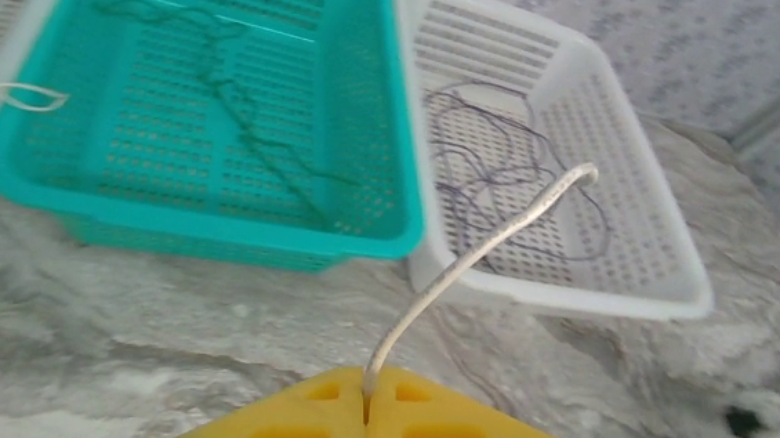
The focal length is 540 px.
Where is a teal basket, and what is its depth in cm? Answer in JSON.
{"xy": [217, 40], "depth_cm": 53.8}
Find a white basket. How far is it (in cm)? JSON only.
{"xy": [539, 75], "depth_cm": 63.9}
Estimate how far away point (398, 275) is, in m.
0.464
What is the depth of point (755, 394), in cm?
35.8
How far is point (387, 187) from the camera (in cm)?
39.8
